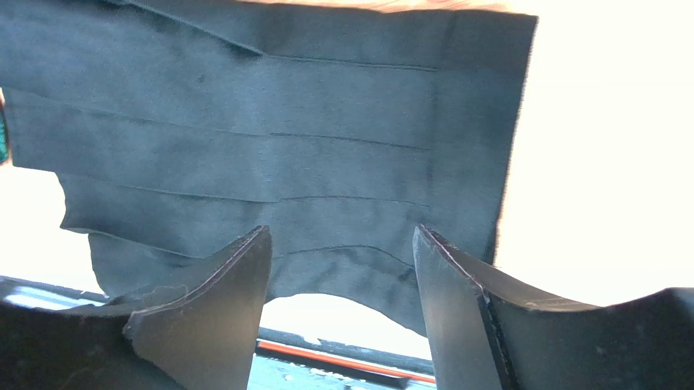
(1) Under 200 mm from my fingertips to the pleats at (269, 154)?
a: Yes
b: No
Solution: a: Yes
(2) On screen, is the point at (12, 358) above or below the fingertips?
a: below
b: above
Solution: a: below
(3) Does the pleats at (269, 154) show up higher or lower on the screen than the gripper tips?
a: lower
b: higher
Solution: b: higher
